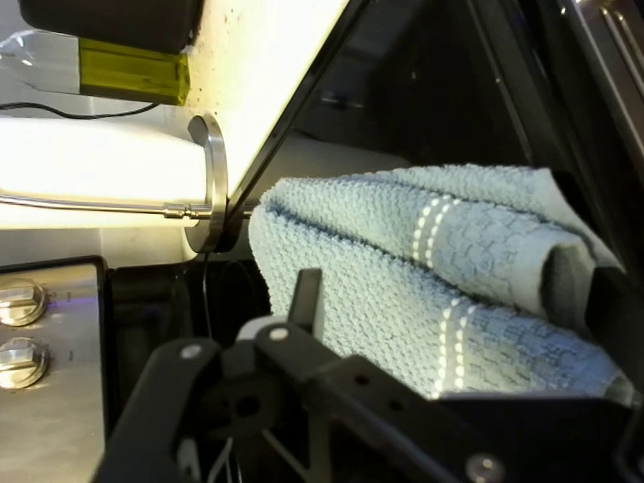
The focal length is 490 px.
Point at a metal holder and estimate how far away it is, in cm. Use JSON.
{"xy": [207, 212], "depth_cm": 54.6}
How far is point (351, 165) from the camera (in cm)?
32.3
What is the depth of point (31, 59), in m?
0.598
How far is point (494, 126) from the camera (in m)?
0.217
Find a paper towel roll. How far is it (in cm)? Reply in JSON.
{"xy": [46, 158], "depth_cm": 48.4}
